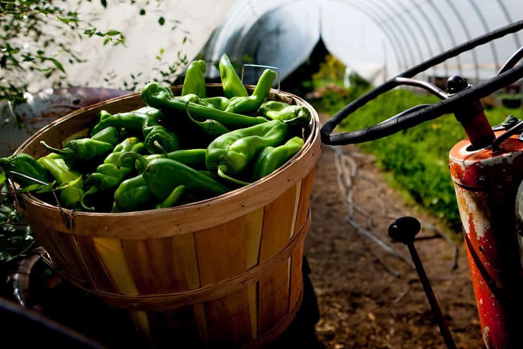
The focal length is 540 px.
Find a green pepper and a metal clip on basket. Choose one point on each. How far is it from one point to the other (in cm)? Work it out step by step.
Green pepper: pixel (195, 108), depth: about 88.1 cm
Metal clip on basket: pixel (52, 191), depth: about 67.9 cm
Difference in the image plane: about 19.6 cm
Depth difference = 88.1 - 67.9 = 20.2 cm
Distance = sqrt(difference in the image plane^2 + depth difference^2) = sqrt(19.6^2 + 20.2^2) = 28.1 cm
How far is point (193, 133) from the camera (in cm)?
89.8
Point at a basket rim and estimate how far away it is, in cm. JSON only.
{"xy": [182, 212], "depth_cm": 64.2}
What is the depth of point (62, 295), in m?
0.908
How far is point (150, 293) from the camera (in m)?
0.711
